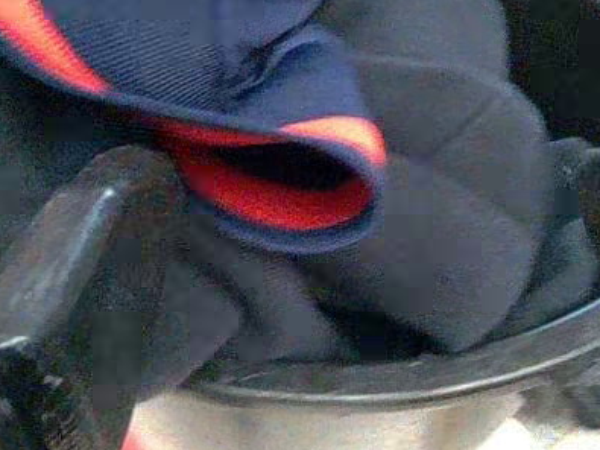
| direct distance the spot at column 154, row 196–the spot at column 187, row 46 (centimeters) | 4 |
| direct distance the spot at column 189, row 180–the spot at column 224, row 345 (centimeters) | 4 |
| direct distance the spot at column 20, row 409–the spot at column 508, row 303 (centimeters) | 11 |
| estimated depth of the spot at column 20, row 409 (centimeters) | 6 |
